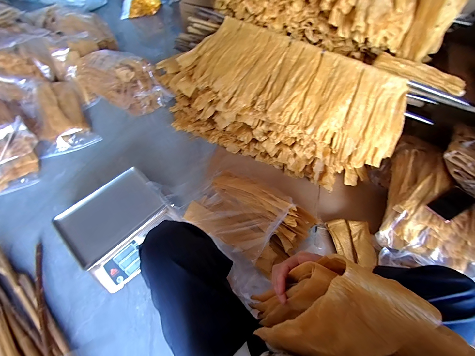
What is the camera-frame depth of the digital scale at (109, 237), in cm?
75.5
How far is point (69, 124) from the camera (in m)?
0.928
